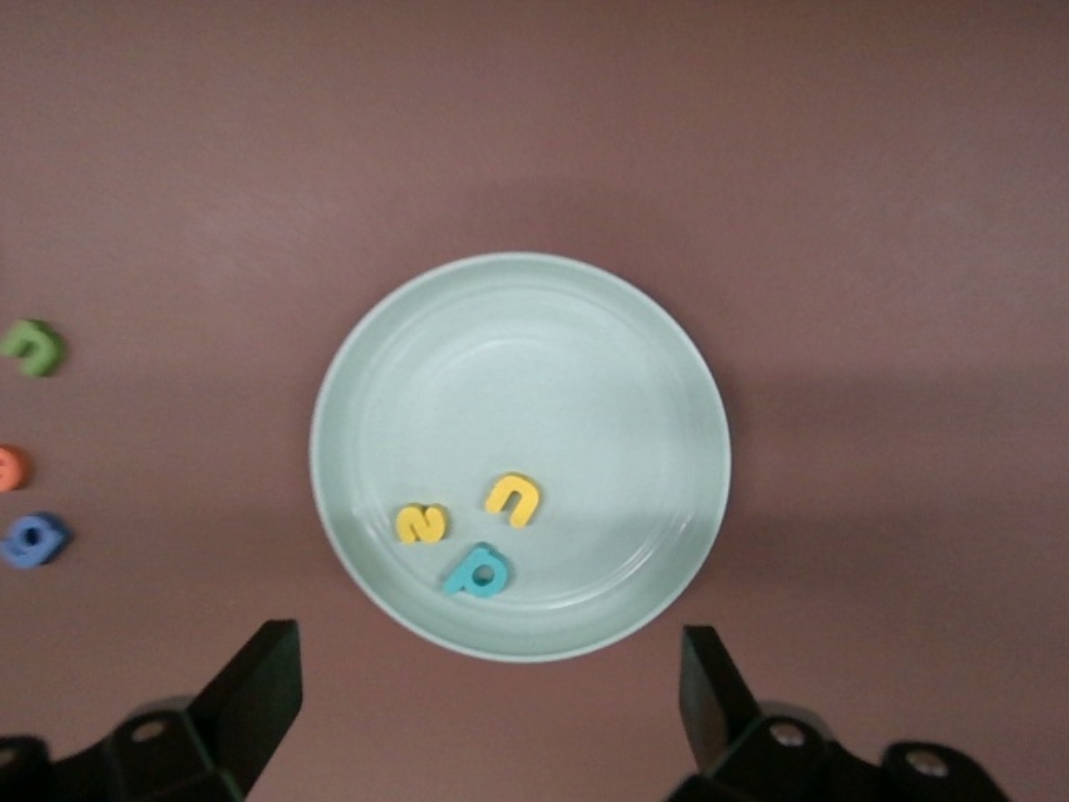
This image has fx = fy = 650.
The green plate at pixel (535,368) less wide than 10 centimeters? no
From this vantage point, how far off is the green plate at pixel (535,368)? Reply in plain English. About 32.0 centimeters.
